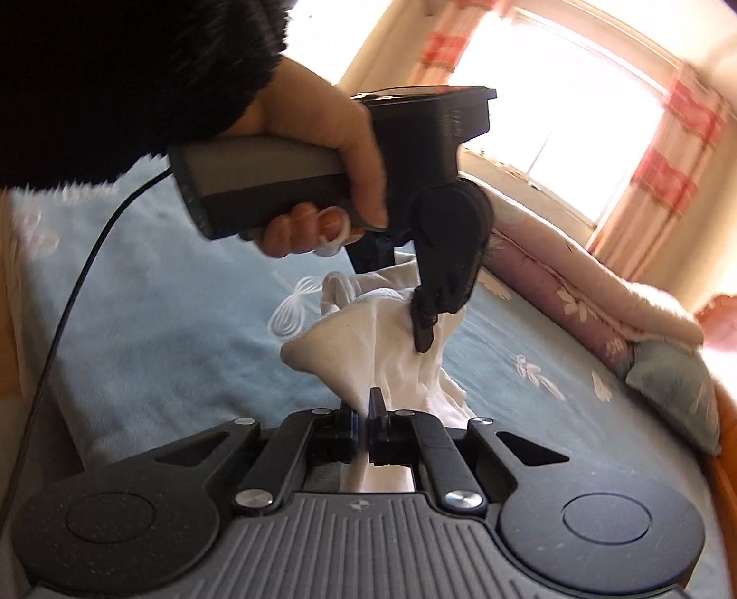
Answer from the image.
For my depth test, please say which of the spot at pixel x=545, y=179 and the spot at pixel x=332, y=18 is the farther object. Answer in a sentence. I think the spot at pixel x=545, y=179.
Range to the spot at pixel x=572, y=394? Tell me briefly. Somewhere near 0.586 m.
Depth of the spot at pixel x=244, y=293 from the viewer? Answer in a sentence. The spot at pixel x=244, y=293 sits about 0.375 m away.
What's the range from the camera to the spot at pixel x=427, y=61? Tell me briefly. 2.369 m, roughly.
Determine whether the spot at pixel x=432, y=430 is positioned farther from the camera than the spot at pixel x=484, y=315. nope
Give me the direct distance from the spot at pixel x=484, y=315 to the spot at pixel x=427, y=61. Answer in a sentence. I get 2.586 m.
